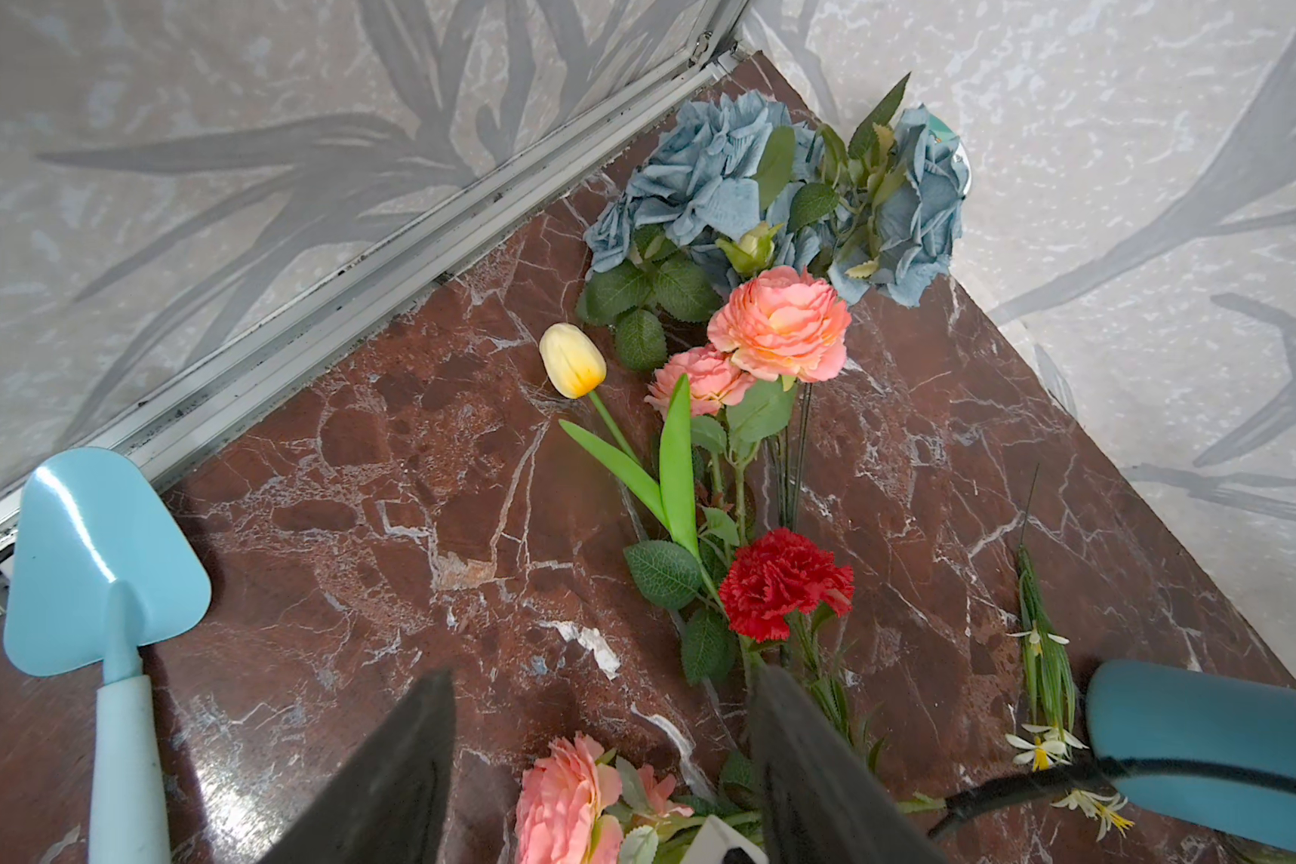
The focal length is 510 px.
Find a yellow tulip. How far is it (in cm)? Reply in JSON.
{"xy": [572, 361], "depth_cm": 31.3}
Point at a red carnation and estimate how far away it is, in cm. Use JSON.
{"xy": [787, 582], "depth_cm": 26.7}
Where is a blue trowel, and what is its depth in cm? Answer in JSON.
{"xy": [105, 561], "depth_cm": 22.8}
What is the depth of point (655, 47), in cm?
48.1
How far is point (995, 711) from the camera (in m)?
0.386
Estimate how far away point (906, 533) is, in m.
0.401
